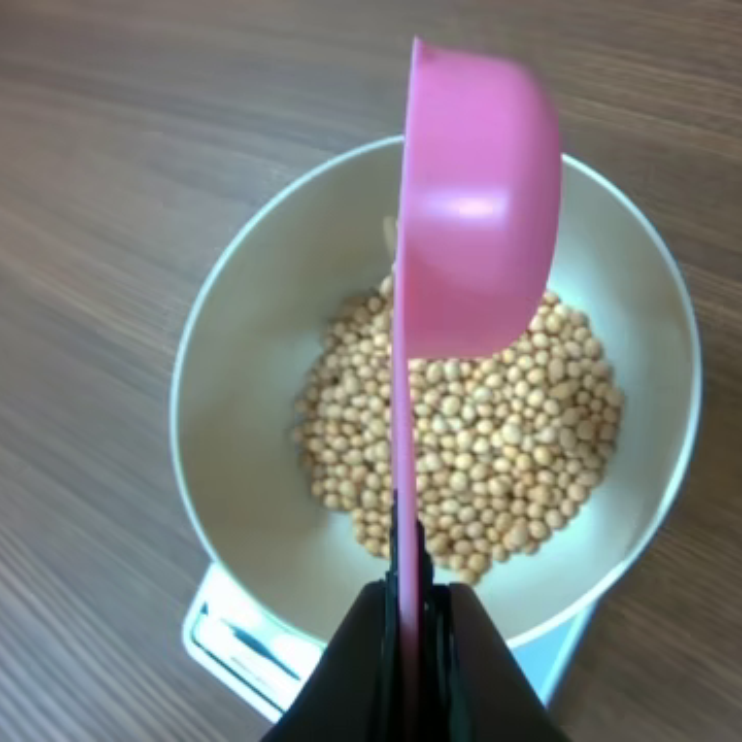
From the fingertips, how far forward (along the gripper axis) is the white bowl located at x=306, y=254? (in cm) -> 17.9 cm.
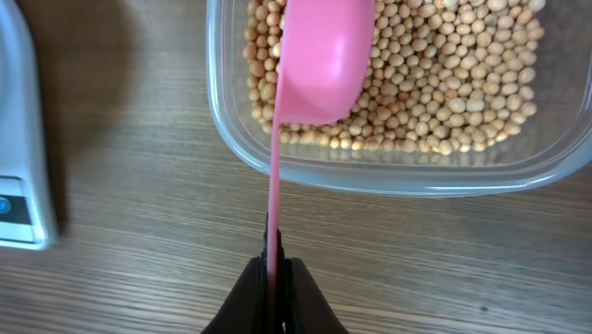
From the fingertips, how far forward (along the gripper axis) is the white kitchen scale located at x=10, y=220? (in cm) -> 12.9 cm.
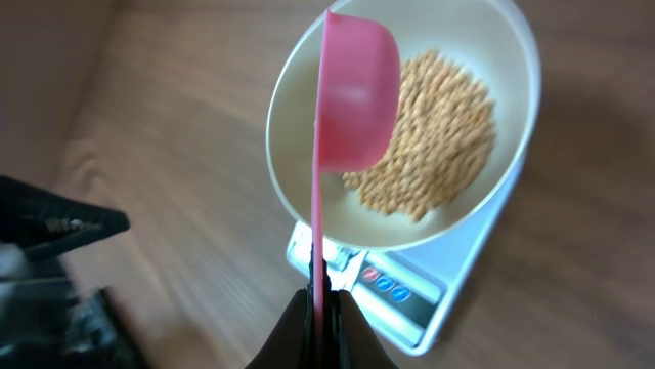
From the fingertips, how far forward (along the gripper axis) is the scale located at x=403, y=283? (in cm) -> 12.7 cm.
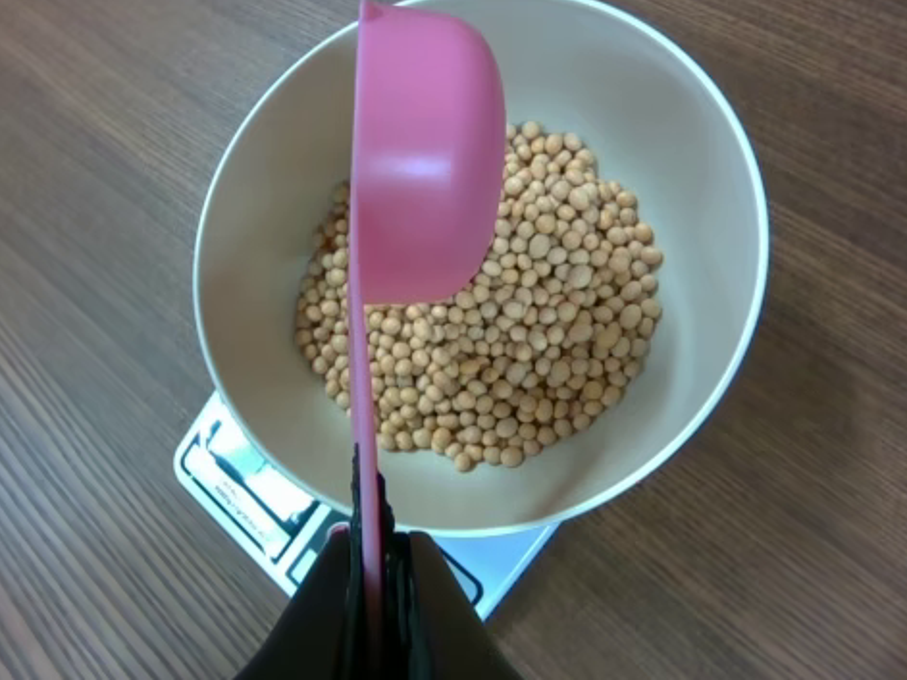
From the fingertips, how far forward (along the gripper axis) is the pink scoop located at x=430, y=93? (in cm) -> 4.4 cm.
